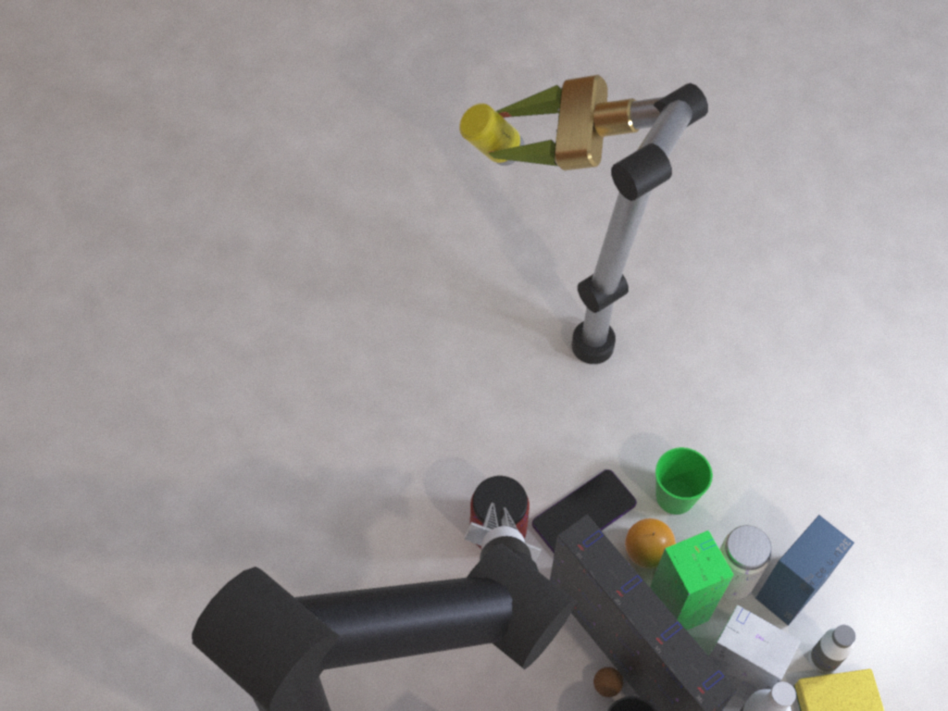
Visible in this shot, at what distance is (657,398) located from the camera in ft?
6.79

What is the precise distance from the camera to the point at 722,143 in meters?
2.33

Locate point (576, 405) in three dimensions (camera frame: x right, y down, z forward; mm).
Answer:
(167, 82, 2062)

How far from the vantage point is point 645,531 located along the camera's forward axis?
1883mm

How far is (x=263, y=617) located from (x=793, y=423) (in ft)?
3.58

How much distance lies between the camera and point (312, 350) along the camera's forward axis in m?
2.11

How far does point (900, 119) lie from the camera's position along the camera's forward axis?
2359 mm

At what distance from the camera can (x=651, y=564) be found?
6.181ft

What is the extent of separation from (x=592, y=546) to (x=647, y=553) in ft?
0.60

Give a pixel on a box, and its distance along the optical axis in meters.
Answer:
(692, 579), 1.706 meters

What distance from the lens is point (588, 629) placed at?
1.86 metres

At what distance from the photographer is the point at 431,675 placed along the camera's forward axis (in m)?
1.84

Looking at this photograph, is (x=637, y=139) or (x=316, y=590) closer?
(x=316, y=590)

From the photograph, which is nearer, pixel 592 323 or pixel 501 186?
pixel 592 323

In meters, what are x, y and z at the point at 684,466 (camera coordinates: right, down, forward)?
(0.326, 0.171, 1.960)

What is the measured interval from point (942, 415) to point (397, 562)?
915 mm

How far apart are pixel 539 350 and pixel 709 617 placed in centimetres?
52.3
